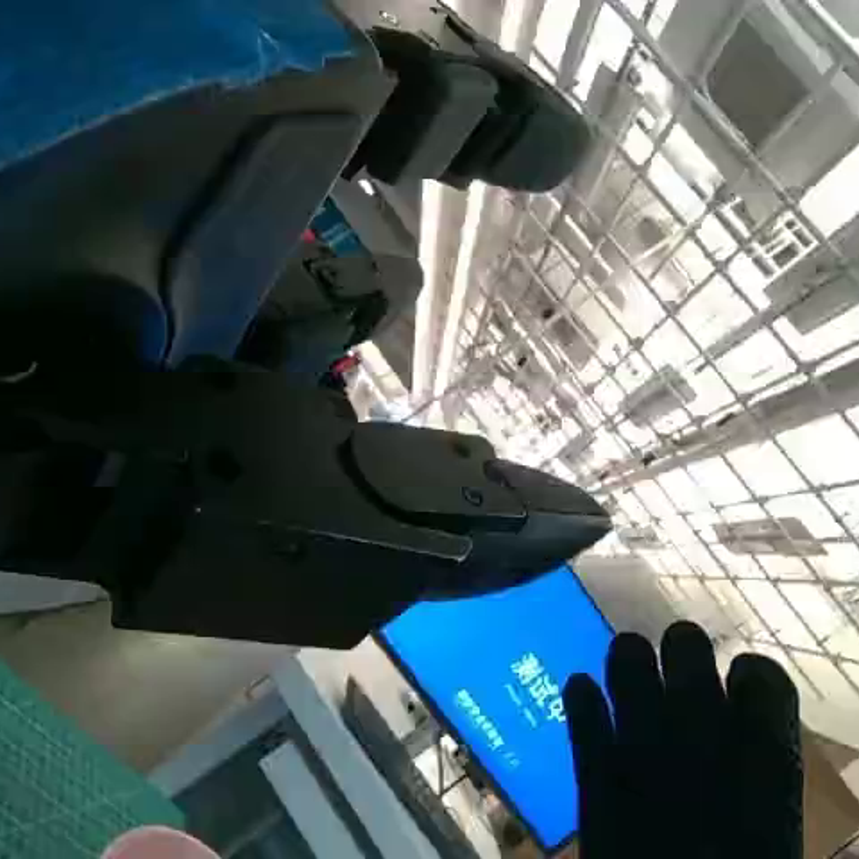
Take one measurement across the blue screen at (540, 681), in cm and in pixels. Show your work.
Actual size: about 32.8 cm
Edge pixels: (463, 744), (609, 626)
Size in pixels = sqrt((609 - 463)^2 + (744 - 626)^2) = 188 px
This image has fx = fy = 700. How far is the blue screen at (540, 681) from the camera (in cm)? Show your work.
Distance = focal length * actual size / size in pixels = 700 * 32.8 / 188 = 122.1 cm
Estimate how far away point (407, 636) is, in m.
1.142
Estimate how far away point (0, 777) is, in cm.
38.0
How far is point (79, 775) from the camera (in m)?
0.441
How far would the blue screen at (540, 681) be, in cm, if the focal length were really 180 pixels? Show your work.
Distance = focal length * actual size / size in pixels = 180 * 32.8 / 188 = 31.4 cm
